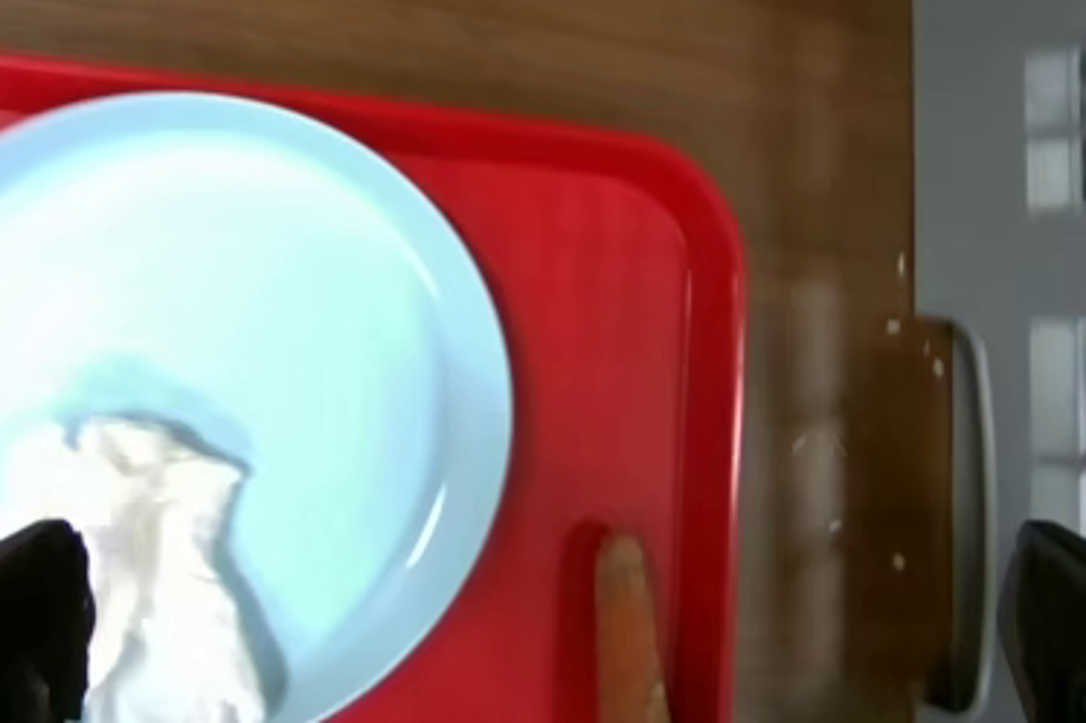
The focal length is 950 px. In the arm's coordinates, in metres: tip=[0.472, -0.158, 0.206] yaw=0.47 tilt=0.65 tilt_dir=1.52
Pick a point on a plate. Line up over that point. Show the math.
Plate: at (175, 262)
Going straight down, the gripper lands at: (308, 410)
Gap right in the picture: about -0.040 m
Gap up in the picture: about 0.044 m
Picture right, in the arm's axes = (cos(yaw), sin(yaw)) = (cos(0.47), sin(0.47)) = (0.892, 0.453)
Picture up, in the arm's axes = (-sin(yaw), cos(yaw)) = (-0.453, 0.892)
Move = gap right * picture right + gap up * picture up = -0.040 * (0.892, 0.453) + 0.044 * (-0.453, 0.892) = (-0.056, 0.021) m
Goal = tip + move = (0.472, -0.158) + (-0.056, 0.021) = (0.416, -0.137) m
Distance to move = sqrt((-0.056)^2 + 0.021^2) = 0.060 m
Lined up already (within 0.02 m)? 0.060 >= 0.02, so no
